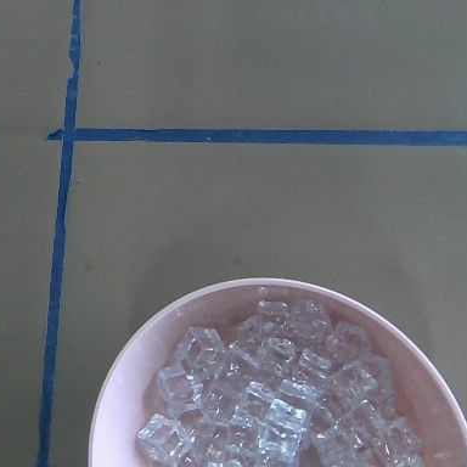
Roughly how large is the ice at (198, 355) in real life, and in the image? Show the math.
True span: about 3.1 cm
Endpoints: (188, 371), (215, 331)
Apparent span = sqrt((215 - 188)^2 + (371 - 331)^2) = 48 px
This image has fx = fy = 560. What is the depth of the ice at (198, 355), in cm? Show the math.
Distance from the camera = focal length * true span / apparent span = 560 * 3.1 / 48 = 36.2 cm
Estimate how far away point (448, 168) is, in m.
0.376
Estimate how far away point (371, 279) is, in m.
0.380
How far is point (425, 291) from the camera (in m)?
0.371
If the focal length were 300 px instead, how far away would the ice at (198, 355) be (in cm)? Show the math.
Distance from the camera = focal length * true span / apparent span = 300 * 3.1 / 48 = 19.4 cm
